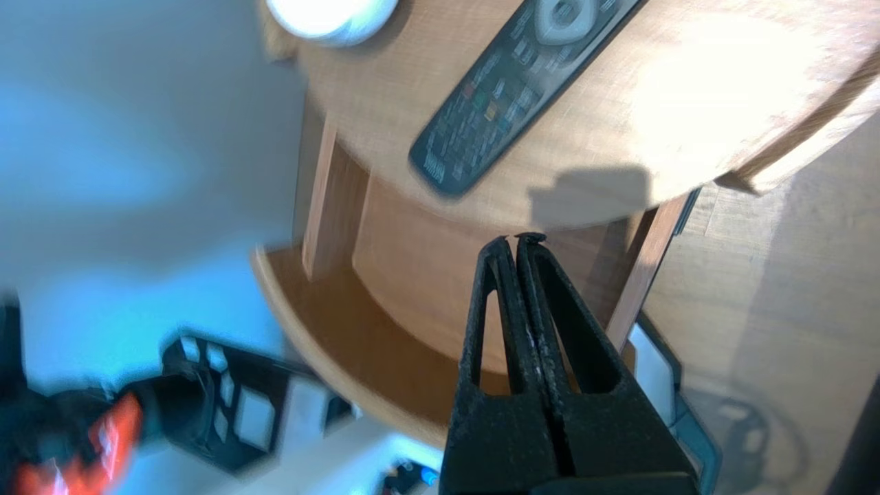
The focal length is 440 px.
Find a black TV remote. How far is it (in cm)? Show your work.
Location: (536, 56)
Edges: (485, 50), (549, 104)
Span in the image = sqrt((549 - 485)^2 + (104 - 50)^2) = 84 px
True span ≈ 5.1 cm
Depth = focal length * true span / span in the image = 440 * 5.1 / 84 = 26.7 cm
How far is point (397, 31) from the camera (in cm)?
29.7
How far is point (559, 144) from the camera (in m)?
0.277
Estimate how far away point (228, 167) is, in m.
0.885
